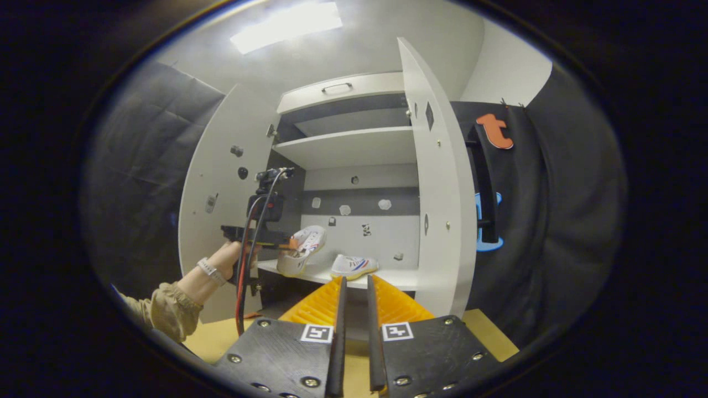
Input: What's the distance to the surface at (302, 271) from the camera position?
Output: That's 0.408 metres.
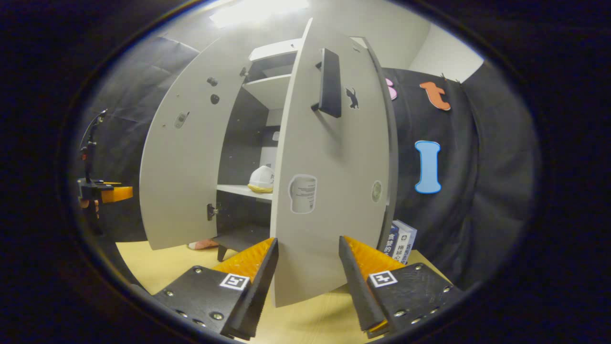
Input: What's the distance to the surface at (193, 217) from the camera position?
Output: That's 0.322 metres.
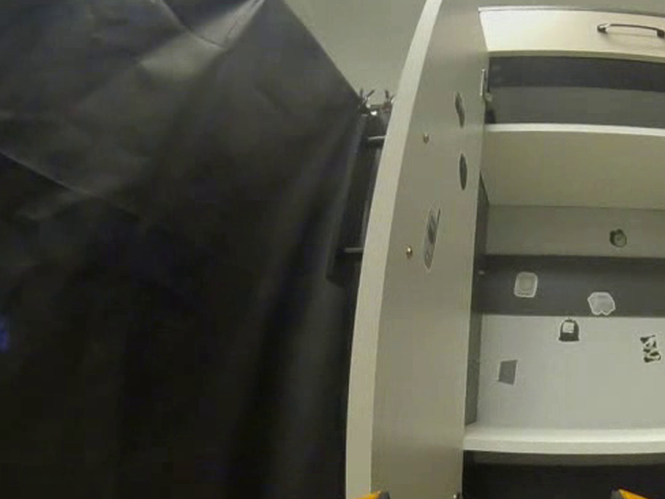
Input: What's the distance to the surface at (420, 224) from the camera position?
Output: That's 0.276 metres.
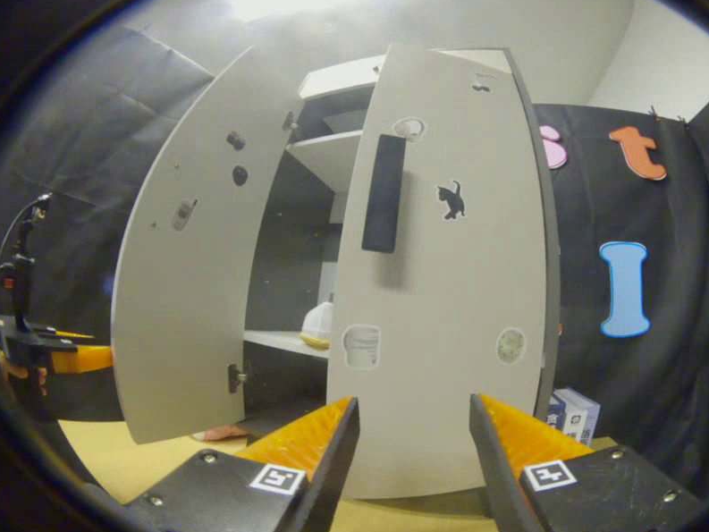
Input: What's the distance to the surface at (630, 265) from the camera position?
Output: That's 0.505 metres.
